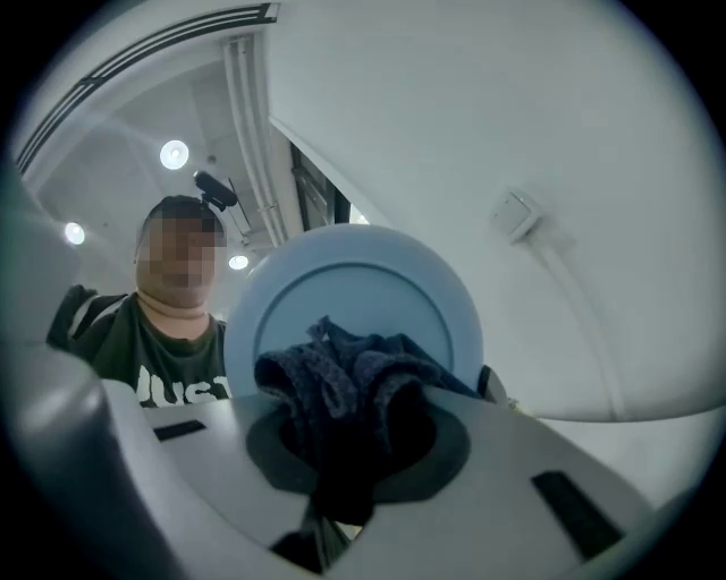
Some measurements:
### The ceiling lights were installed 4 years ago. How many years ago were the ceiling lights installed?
The ceiling lights were installed 4 years ago.

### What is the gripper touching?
A dark, fuzzy cloth

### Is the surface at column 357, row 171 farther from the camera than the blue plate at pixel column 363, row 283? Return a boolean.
True

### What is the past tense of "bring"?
The past tense of "bring" is "brought".

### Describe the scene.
A fisheye view shows a dark, fuzzy cloth bunched up in front of a round, light blue disc, with a grey surface below. A person in a dark printed T-shirt, their face blurred, is on the left under a ceiling with round lights. A plain white wall with a small fitting is on the right.

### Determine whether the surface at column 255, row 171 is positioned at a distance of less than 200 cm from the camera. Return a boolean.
False

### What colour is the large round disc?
The large round disc is light blue.

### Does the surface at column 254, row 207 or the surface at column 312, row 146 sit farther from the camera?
The surface at column 254, row 207.

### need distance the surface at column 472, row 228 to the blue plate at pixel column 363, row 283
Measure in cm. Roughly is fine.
39 cm.

